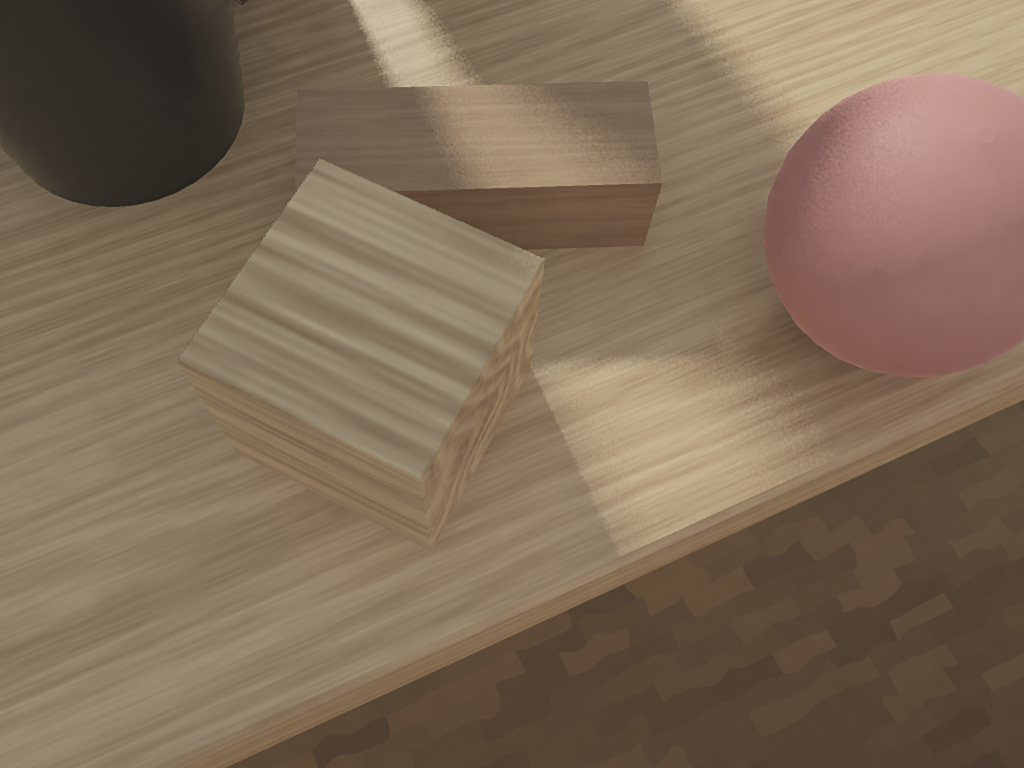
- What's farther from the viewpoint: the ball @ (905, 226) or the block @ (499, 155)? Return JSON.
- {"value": "block"}
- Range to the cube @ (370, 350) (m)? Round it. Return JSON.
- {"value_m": 0.19}
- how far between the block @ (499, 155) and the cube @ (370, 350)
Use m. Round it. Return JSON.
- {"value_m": 0.07}
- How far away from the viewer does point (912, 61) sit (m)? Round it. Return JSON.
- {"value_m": 0.29}
